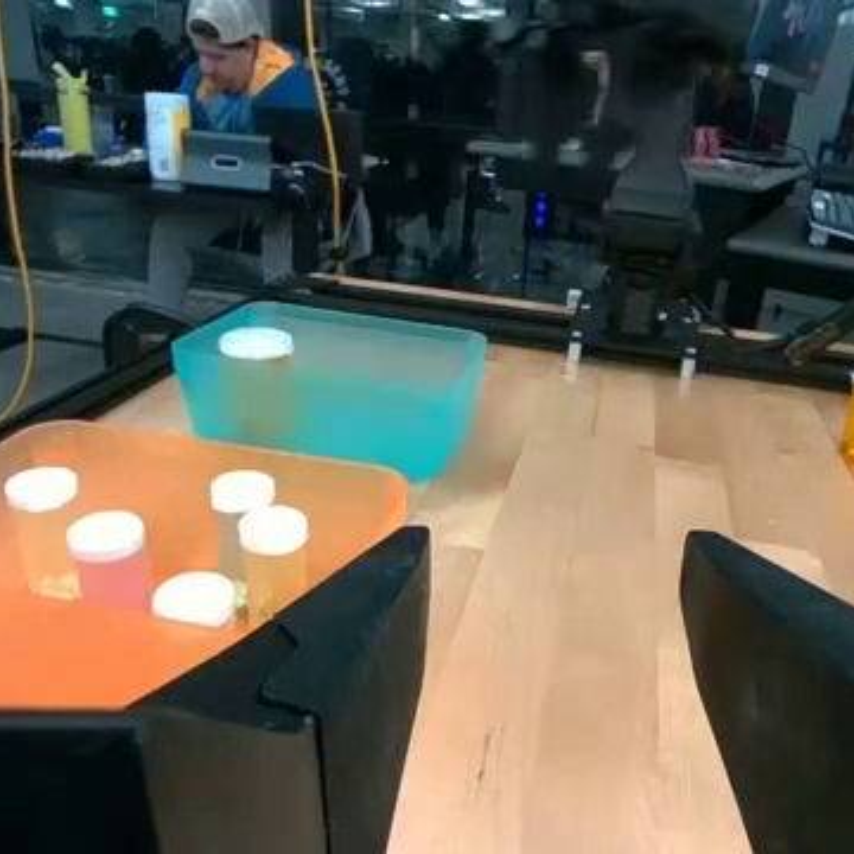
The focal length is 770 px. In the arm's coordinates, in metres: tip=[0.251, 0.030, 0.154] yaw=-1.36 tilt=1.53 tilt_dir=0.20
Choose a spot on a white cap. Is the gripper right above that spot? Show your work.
White cap: pixel (43, 487)
Where the gripper would land: below the picture
Gap right in the picture ≈ -0.187 m
Gap up in the picture ≈ 0.195 m
Picture right, in the arm's axes = (cos(yaw), sin(yaw)) = (cos(-1.36), sin(-1.36)) = (0.209, -0.978)
Picture up, in the arm's axes = (-sin(yaw), cos(yaw)) = (0.978, 0.209)
Move = gap right × picture right + gap up × picture up = -0.187 × (0.209, -0.978) + 0.195 × (0.978, 0.209) = (0.152, 0.224) m
New position = tip + move = (0.251, 0.030) + (0.152, 0.224) = (0.403, 0.254) m
Distance to move = √(0.152² + 0.224²) = 0.271 m
Lined up (within 0.02 m)? 0.271 ≥ 0.02, so no
